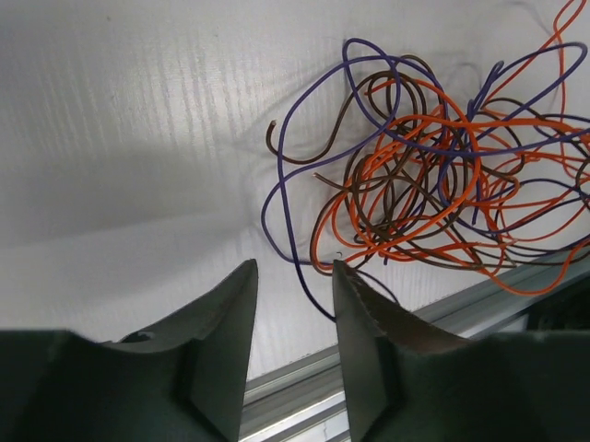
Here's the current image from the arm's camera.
The depth of pixel (189,75) exceeds that of pixel (420,327) by 6.8 cm.
The distance from the camera to pixel (266,121) is 16.7 cm.
In this image, the depth of pixel (324,170) is roughly 18.8 cm.
